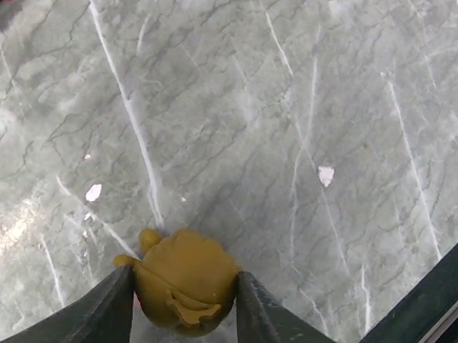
Prompt: Before I pick it up, is the small mustard-olive fruit toy wider than 20 millimeters? (yes/no)
Response: yes

